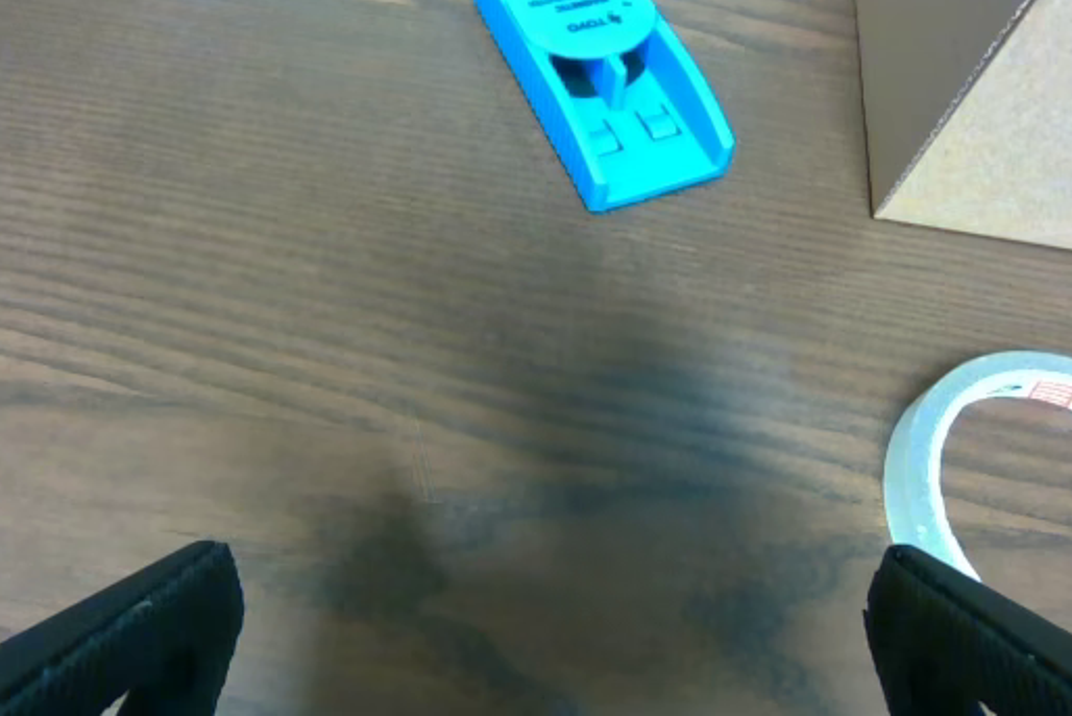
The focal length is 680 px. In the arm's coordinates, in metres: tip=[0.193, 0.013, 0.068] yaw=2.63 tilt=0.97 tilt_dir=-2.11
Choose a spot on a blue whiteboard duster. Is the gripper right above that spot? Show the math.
Blue whiteboard duster: at (620, 99)
Spot straight below the gripper: (529, 638)
Error right in the image ≈ 0.027 m
Error up in the image ≈ 0.171 m
Image right, in the arm's axes = (cos(yaw), sin(yaw)) = (cos(2.63), sin(2.63)) = (-0.872, 0.490)
Image up, in the arm's axes = (-sin(yaw), cos(yaw)) = (-0.490, -0.872)
Move = error right × image right + error up × image up = 0.027 × (-0.872, 0.490) + 0.171 × (-0.490, -0.872) = (-0.107, -0.136) m
Goal = tip + move = (0.193, 0.013) + (-0.107, -0.136) = (0.086, -0.123) m
Distance to move = √((-0.107)² + (-0.136)²) = 0.173 m
Lined up (within 0.02 m)? 0.173 ≥ 0.02, so no
